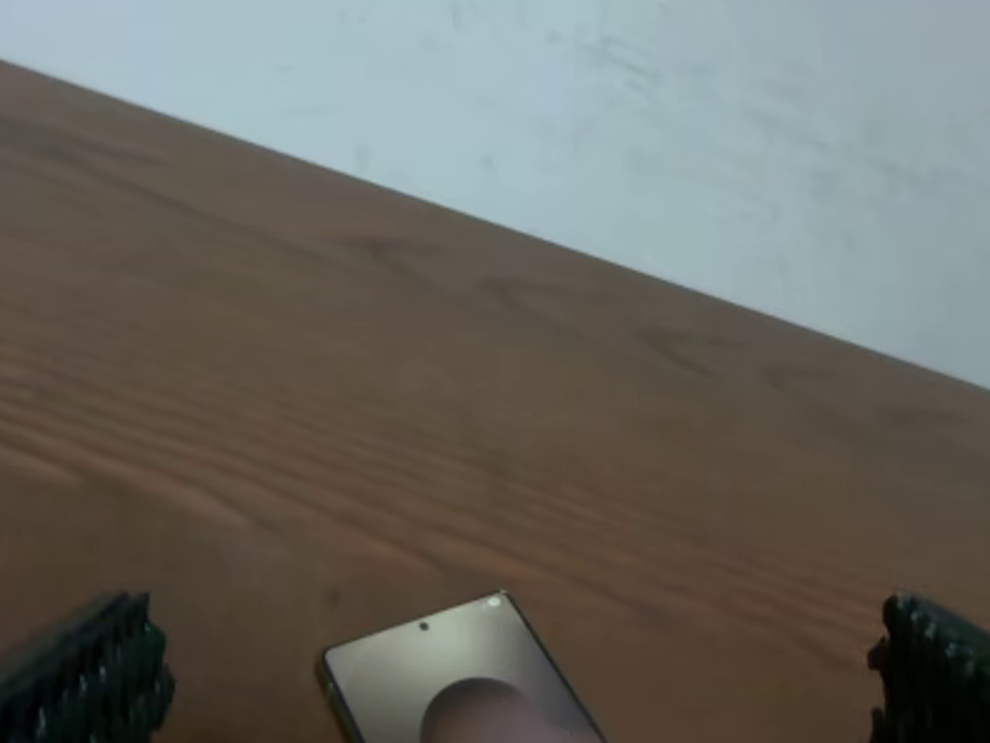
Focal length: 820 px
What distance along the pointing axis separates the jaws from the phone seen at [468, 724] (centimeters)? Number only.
11.0
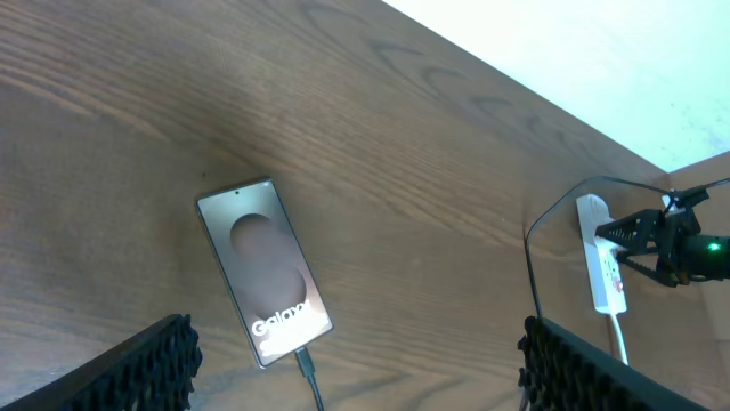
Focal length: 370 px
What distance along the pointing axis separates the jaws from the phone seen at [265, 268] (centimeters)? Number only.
21.2
